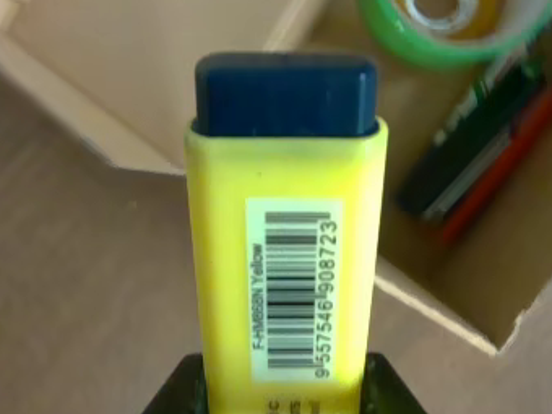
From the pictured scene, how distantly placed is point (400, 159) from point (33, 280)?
0.723ft

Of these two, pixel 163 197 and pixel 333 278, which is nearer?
pixel 333 278

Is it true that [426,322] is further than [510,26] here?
Yes

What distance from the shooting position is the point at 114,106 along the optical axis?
0.209m

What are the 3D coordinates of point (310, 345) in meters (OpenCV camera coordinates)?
(0.005, 0.020, 0.077)

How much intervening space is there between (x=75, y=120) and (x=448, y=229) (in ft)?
0.635

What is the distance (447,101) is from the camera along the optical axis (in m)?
0.287

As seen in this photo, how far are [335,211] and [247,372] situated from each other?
0.095 feet

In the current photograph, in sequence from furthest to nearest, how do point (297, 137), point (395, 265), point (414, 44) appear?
point (395, 265)
point (414, 44)
point (297, 137)

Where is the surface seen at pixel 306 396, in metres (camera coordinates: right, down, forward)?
(0.005, 0.029, 0.081)

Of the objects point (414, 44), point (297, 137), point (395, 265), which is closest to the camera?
point (297, 137)

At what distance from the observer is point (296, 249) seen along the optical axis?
7.0 centimetres

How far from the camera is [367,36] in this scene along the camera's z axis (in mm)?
283

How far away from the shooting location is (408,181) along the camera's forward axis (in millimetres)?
283

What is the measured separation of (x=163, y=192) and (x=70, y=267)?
0.070 meters

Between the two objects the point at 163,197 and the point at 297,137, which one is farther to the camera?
the point at 163,197

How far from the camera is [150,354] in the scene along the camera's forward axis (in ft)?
1.026

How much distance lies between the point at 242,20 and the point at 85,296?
194 millimetres

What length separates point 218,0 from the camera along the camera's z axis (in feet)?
0.638

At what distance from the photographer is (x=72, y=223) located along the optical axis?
30.2cm

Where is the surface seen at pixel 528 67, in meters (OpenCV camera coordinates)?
(0.131, -0.072, 0.267)

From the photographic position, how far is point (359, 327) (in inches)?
3.04
